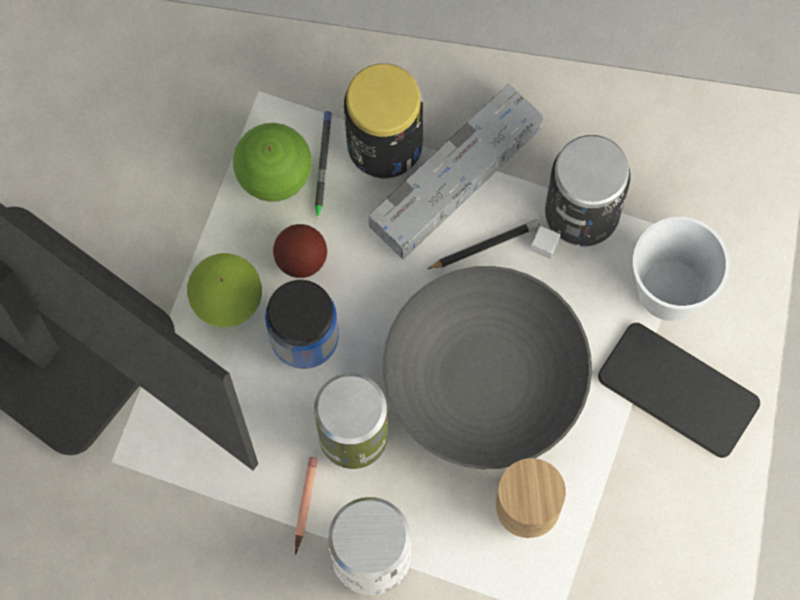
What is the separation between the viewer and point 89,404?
7.242ft

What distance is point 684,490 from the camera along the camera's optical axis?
219.2 cm

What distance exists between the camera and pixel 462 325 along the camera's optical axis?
2.231m

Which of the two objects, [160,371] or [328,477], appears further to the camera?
[328,477]

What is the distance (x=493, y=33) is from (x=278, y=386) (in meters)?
0.962

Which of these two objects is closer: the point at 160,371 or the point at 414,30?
the point at 160,371

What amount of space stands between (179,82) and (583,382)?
0.507 m

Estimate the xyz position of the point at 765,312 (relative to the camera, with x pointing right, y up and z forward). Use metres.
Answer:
(0.354, -0.012, 2.239)

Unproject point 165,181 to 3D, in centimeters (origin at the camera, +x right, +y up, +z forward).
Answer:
(-23.1, 11.7, 227.8)

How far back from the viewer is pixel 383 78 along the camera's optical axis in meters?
2.165

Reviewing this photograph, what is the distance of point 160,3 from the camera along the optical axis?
232.9 cm

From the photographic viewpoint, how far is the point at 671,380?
2.212 m

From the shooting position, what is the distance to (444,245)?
88.92 inches

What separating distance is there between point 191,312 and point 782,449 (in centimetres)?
95.8

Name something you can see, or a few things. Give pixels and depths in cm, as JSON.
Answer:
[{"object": "bowl", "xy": [487, 367], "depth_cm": 222.1}, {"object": "pen", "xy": [305, 501], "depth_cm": 218.2}]

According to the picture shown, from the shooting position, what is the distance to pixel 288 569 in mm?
2174

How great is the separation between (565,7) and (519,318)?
92.7 centimetres

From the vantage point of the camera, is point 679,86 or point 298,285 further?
point 679,86
